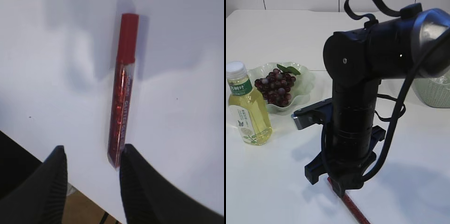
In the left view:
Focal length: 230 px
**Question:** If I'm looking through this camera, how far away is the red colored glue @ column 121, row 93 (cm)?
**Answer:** 18.0 cm

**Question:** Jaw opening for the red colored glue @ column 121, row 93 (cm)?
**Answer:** 1.4 cm

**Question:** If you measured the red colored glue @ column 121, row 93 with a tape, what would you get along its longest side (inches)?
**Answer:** 5.2 in

